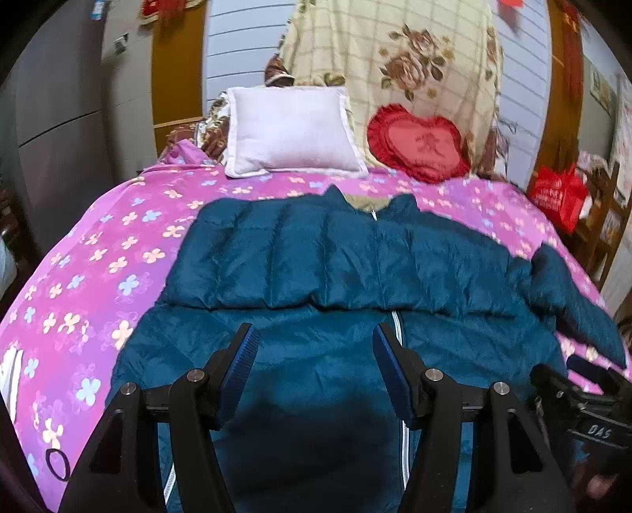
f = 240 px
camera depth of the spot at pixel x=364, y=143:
0.85 m.
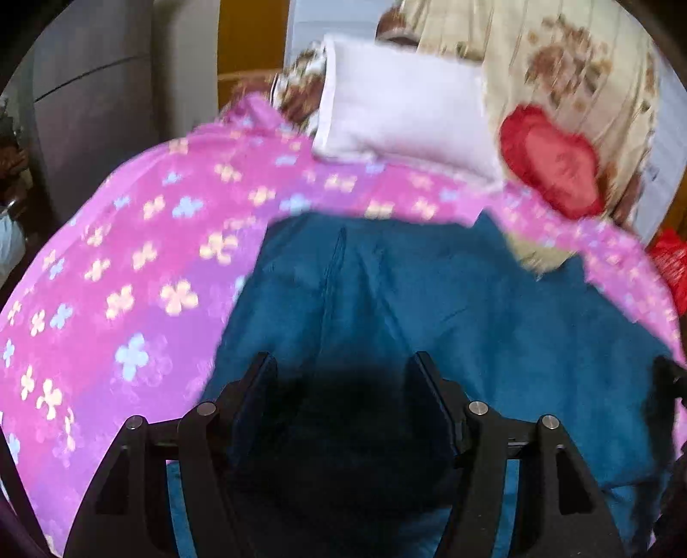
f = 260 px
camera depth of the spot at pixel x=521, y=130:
0.54 m.
